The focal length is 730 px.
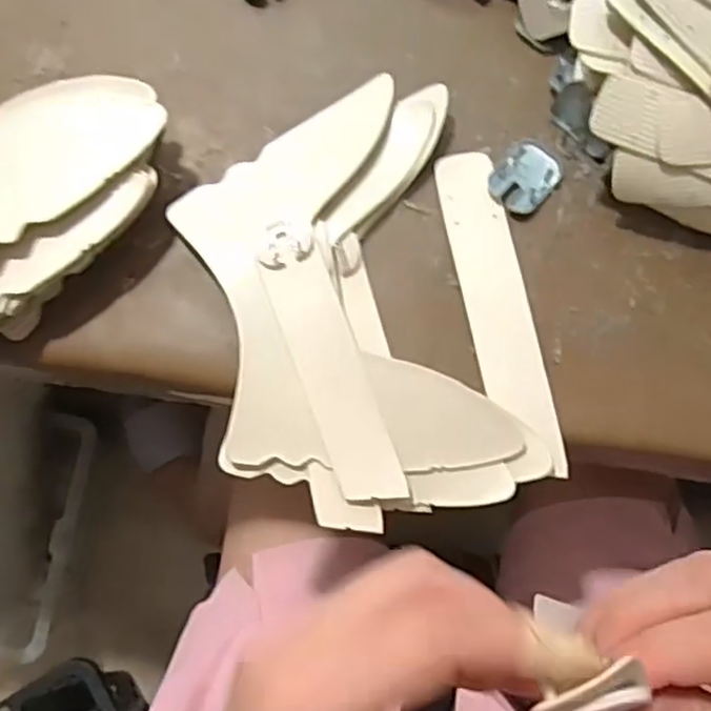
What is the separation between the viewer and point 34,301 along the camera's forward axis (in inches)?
14.89

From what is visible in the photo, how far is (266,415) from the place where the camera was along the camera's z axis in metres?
0.361

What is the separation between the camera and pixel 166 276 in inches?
15.10

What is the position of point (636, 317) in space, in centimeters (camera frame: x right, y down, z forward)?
(14.6, -2.0, 37.9)

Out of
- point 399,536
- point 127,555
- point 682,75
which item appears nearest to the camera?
point 682,75

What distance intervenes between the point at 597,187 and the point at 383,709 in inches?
11.94

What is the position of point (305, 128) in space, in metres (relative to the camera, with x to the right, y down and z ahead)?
(-0.027, -0.123, 0.398)

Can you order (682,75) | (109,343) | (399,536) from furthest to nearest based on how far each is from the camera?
1. (399,536)
2. (109,343)
3. (682,75)

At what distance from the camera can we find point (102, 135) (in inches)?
14.20

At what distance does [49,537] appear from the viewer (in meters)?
0.895

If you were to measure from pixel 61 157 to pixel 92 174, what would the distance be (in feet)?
0.058

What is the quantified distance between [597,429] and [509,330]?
2.61 inches

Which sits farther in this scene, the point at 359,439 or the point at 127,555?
the point at 127,555

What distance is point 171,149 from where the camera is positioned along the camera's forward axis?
401 mm

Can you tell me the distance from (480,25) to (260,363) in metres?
0.233

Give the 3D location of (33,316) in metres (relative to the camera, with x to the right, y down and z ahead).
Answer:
(-0.168, -0.020, 0.380)

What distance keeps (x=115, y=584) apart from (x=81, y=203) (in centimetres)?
87.6

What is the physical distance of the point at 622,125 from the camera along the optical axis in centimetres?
35.3

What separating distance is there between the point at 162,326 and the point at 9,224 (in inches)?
3.36

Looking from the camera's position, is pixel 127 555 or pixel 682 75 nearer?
pixel 682 75

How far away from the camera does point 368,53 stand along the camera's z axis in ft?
1.366

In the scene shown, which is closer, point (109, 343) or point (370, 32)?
point (109, 343)

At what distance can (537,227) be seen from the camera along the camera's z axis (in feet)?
1.280
